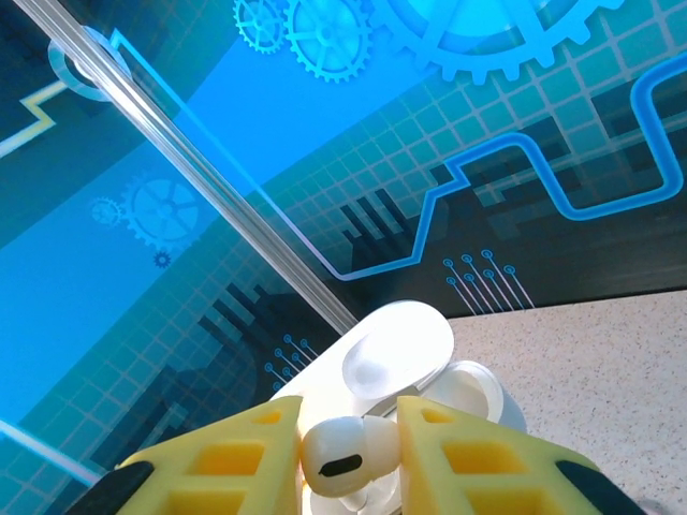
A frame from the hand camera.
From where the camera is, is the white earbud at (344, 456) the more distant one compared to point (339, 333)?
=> no
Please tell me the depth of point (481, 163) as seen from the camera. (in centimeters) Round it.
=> 55
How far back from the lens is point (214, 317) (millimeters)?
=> 800
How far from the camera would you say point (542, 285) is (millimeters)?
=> 647
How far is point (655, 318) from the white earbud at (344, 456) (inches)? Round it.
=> 24
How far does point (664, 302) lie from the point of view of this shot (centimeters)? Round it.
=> 54
